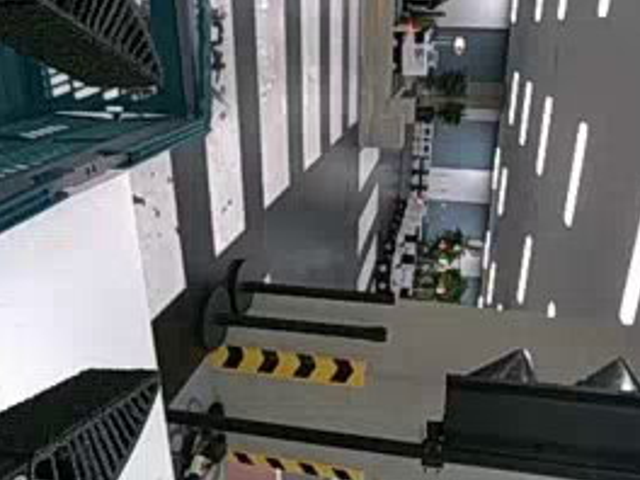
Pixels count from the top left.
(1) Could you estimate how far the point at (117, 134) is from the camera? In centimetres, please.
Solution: 38.4
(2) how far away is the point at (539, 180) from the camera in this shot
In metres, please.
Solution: 8.134
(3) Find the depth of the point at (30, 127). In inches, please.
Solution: 17.2
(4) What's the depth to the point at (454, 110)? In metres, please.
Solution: 13.478
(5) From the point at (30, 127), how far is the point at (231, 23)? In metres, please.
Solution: 2.408
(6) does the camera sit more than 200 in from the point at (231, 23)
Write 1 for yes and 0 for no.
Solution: 0
